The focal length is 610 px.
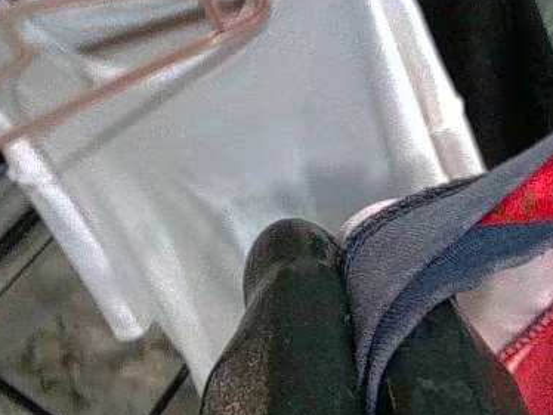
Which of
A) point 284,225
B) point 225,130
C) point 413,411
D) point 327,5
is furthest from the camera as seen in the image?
point 225,130

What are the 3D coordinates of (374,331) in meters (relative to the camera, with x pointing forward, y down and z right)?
(0.066, 0.014, 0.011)

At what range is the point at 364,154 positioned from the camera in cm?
48.0

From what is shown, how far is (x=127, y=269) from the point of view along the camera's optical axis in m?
0.67

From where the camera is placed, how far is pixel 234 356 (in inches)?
2.56

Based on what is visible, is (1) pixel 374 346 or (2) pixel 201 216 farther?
(2) pixel 201 216

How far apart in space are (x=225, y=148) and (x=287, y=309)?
0.46 metres

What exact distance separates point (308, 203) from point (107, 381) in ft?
2.30

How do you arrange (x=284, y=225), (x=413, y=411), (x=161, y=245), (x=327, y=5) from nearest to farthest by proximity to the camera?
(x=413, y=411) → (x=284, y=225) → (x=327, y=5) → (x=161, y=245)

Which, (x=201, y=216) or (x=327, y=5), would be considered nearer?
(x=327, y=5)

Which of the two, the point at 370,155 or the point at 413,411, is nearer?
the point at 413,411

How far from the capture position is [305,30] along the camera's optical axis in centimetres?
42.3

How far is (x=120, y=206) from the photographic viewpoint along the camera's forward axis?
0.61 meters

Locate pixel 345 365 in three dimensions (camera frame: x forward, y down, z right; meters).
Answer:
(0.062, 0.016, 0.007)

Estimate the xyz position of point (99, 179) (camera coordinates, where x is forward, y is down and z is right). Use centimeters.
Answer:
(58.8, -2.7, -17.1)

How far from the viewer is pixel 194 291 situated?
66.3 cm

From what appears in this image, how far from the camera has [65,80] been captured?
502 mm

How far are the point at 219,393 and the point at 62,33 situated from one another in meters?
0.47

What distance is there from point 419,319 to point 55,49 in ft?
1.59

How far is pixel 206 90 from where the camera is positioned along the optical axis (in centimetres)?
47.5

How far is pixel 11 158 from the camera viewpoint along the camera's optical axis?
1.888ft

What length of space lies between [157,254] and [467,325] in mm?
594
